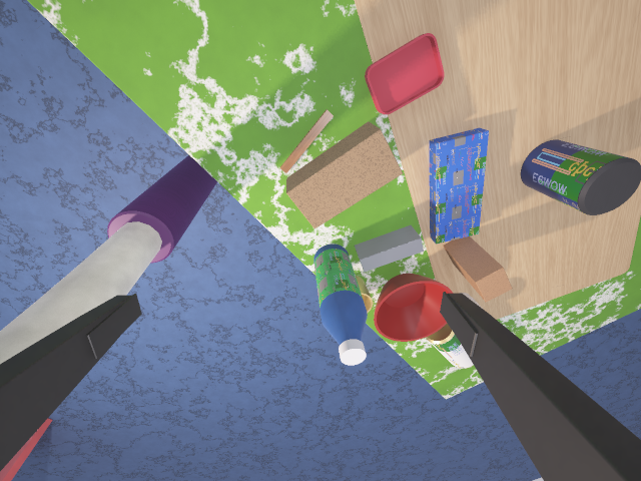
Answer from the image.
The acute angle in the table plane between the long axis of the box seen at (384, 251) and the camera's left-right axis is 20 degrees.
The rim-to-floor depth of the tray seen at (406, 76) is 1.1 cm.
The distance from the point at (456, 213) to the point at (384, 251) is 12.7 cm.
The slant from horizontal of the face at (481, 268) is 90 degrees.
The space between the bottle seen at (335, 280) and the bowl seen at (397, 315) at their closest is 6.1 cm.
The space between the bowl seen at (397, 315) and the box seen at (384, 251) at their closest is 4.3 cm.
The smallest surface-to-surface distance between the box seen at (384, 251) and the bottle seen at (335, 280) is 1.5 cm.
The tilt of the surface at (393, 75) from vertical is 90 degrees.
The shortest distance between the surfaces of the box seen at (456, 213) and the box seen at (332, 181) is 5.9 cm.
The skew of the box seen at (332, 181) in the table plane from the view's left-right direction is 33 degrees.
